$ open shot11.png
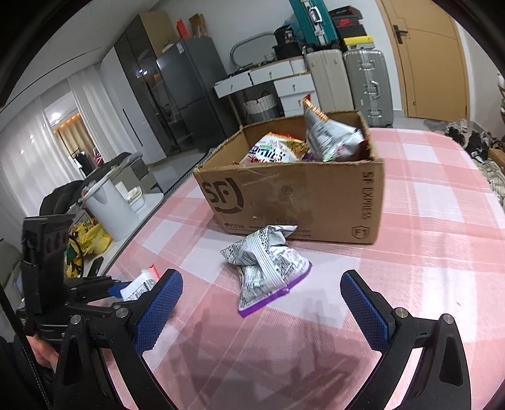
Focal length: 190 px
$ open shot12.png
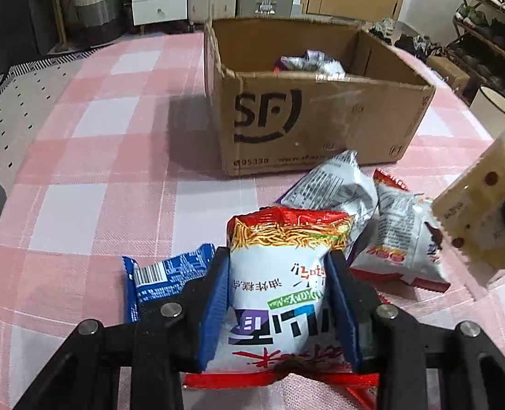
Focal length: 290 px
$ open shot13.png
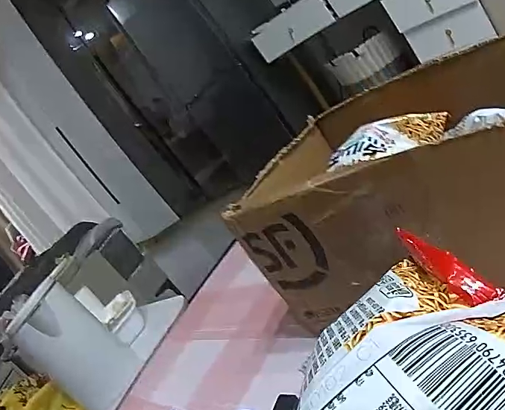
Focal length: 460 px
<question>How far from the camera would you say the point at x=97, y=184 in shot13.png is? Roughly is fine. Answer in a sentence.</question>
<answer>The point at x=97, y=184 in shot13.png sits 401 cm from the camera.</answer>
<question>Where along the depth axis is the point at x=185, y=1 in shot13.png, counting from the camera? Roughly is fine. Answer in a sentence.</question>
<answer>The depth of the point at x=185, y=1 in shot13.png is 239 cm.</answer>
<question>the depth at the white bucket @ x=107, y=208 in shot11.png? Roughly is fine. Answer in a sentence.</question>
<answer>The range from the camera to the white bucket @ x=107, y=208 in shot11.png is 61 cm.</answer>
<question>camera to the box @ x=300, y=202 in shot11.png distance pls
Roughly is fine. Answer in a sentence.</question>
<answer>The camera sees the box @ x=300, y=202 in shot11.png at a depth of 20 cm.</answer>
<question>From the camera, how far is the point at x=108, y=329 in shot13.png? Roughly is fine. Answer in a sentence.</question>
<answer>From the lens, the point at x=108, y=329 in shot13.png is about 93 cm away.</answer>
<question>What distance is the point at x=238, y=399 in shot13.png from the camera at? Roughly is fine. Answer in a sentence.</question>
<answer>The camera is separated from the point at x=238, y=399 in shot13.png by 37 cm.</answer>
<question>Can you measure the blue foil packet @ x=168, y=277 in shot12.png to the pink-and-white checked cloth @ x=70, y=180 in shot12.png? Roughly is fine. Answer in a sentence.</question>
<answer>The blue foil packet @ x=168, y=277 in shot12.png and the pink-and-white checked cloth @ x=70, y=180 in shot12.png sit about 20 cm from each other.</answer>
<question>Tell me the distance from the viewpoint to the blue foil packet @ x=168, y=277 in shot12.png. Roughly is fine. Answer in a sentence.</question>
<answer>The blue foil packet @ x=168, y=277 in shot12.png appears at a camera distance of 21 cm.</answer>
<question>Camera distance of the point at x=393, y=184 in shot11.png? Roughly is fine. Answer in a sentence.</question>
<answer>The scene depth at the point at x=393, y=184 in shot11.png is 27 cm.</answer>
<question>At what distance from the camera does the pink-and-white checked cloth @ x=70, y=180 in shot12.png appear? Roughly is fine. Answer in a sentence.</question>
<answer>Seen from the camera, the pink-and-white checked cloth @ x=70, y=180 in shot12.png lies at a depth of 30 cm.</answer>
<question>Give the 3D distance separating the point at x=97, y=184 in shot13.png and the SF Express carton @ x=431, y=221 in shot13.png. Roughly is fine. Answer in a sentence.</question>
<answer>The point at x=97, y=184 in shot13.png and the SF Express carton @ x=431, y=221 in shot13.png sit about 408 cm from each other.</answer>
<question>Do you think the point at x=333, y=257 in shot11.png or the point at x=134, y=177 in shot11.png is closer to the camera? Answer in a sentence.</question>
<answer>Between the point at x=333, y=257 in shot11.png and the point at x=134, y=177 in shot11.png, the lens is nearest to the point at x=333, y=257 in shot11.png.</answer>
